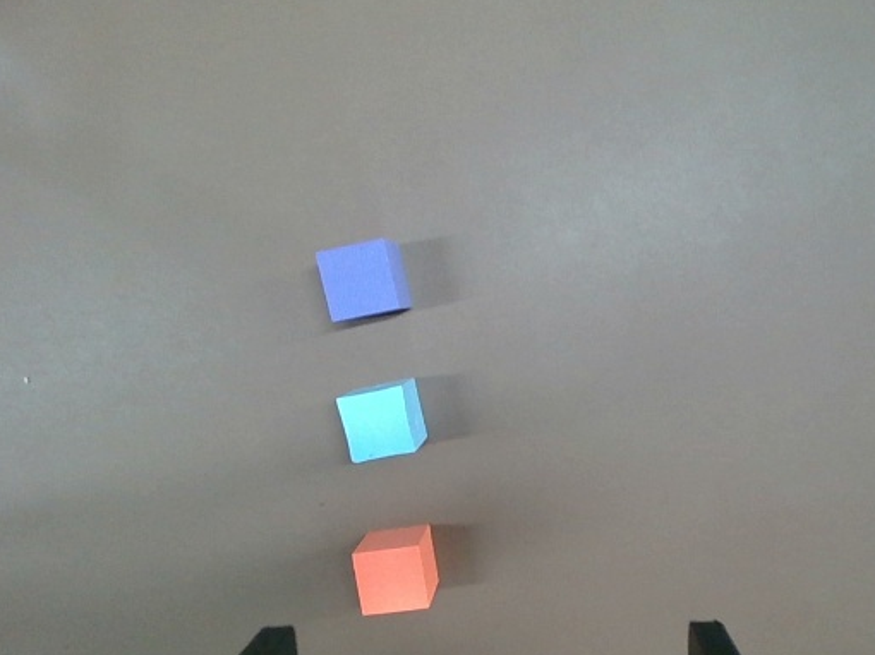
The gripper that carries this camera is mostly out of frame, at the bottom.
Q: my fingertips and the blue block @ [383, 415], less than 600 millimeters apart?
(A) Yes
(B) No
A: (A)
